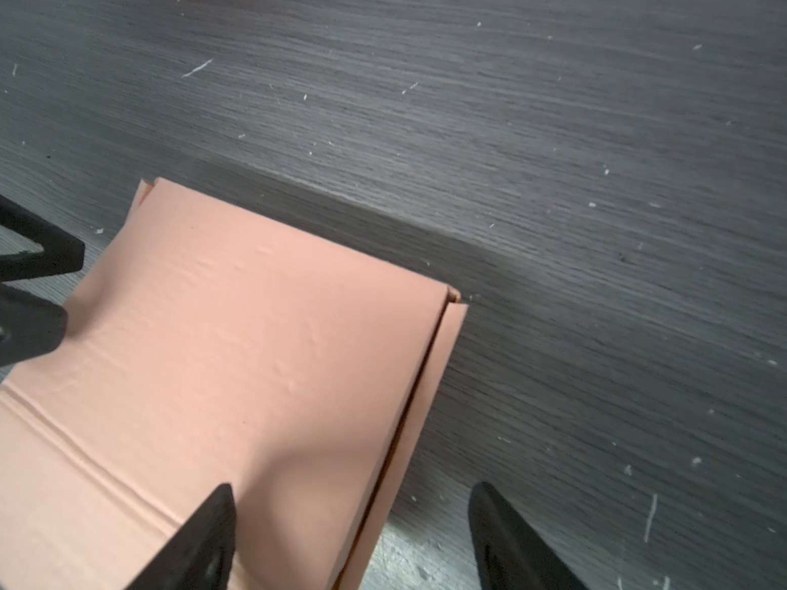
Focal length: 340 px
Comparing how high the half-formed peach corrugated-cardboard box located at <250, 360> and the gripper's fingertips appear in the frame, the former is higher.
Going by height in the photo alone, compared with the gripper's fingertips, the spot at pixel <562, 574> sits lower.
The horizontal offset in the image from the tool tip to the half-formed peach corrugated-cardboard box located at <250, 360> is 3 cm to the left.
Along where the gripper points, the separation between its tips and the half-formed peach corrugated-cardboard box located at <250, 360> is 4 cm.
